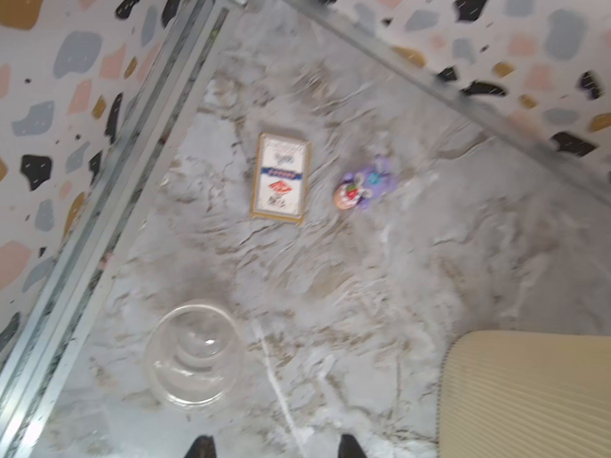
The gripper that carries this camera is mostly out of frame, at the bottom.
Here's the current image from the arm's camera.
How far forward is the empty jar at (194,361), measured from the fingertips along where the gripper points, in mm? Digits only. 217
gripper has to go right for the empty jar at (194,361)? No
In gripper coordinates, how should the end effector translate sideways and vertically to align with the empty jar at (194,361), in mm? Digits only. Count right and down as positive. -92, 166
